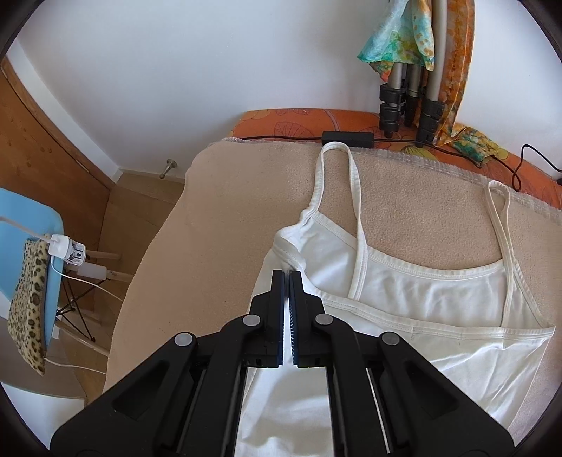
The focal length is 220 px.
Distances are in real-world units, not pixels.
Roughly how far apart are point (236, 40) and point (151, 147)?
0.630 m

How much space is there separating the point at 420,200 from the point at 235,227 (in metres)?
0.203

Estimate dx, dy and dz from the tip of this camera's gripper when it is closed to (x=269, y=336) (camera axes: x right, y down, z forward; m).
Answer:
(-0.005, 0.005, -0.058)

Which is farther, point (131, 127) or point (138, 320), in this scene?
point (131, 127)

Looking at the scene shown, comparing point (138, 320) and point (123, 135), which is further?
point (123, 135)

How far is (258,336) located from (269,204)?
0.586 ft

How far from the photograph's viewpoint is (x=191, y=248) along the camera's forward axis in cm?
24.5

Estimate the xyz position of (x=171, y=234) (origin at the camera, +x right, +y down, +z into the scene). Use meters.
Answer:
(-0.148, 0.017, 0.267)

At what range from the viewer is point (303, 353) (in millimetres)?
64

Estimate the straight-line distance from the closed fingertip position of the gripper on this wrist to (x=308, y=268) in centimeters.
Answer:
6.7

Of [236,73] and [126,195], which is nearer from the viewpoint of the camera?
[236,73]

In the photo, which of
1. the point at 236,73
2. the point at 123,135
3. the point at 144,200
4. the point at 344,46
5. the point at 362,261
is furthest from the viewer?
the point at 144,200

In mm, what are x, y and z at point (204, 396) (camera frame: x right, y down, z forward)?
(-20, 46, 41)

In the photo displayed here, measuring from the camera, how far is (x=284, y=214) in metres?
0.228

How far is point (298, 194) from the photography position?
0.770 feet

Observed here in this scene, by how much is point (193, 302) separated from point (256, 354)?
0.575ft

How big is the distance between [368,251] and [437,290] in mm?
76

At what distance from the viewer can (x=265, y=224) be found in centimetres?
22.9

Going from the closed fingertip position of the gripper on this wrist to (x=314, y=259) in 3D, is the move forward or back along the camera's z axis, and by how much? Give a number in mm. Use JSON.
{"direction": "forward", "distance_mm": 64}

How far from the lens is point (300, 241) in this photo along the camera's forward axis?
206 mm

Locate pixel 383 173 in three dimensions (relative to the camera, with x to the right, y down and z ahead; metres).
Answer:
(0.113, -0.054, 0.217)

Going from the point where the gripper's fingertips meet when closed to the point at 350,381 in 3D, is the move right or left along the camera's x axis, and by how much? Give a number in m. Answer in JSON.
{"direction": "right", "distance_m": 0.018}

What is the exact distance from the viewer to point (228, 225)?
243mm

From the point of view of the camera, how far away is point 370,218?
0.198 metres

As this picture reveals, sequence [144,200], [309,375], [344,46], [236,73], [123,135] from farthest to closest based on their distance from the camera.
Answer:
[144,200] → [123,135] → [236,73] → [344,46] → [309,375]

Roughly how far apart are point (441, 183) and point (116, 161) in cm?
157.5

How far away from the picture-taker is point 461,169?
191 millimetres
